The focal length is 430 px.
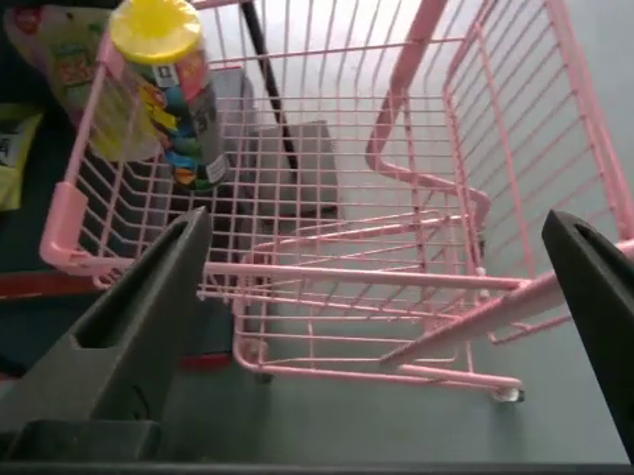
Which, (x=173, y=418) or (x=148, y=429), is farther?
(x=173, y=418)

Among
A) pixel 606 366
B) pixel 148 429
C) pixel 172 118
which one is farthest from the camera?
pixel 172 118

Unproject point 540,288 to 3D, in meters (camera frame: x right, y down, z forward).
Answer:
(0.138, 0.032, 0.259)

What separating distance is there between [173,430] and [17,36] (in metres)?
0.826

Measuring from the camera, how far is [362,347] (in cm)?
103.1

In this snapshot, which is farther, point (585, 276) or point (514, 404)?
point (514, 404)

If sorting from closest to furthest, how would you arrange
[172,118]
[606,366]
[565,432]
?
[606,366]
[172,118]
[565,432]

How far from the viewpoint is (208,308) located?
977 mm

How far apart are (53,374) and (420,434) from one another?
1032 millimetres

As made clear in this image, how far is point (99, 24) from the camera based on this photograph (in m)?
0.539

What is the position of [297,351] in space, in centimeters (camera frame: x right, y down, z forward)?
(-4.3, 27.3, 103.8)

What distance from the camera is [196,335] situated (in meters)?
0.960

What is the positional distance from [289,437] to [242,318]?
0.297 m

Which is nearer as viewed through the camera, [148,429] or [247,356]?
[148,429]

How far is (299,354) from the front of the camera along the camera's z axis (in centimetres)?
103.5

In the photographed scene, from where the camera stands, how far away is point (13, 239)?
2.100 ft

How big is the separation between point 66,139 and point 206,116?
0.393 meters

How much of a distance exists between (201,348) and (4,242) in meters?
0.437

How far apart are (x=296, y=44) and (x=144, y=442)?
1572 mm

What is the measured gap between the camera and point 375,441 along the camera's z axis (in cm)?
97.2

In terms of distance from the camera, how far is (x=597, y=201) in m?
1.132

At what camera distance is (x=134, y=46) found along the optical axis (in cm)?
33.8

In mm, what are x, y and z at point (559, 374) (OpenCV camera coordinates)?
(573, 323, 987)
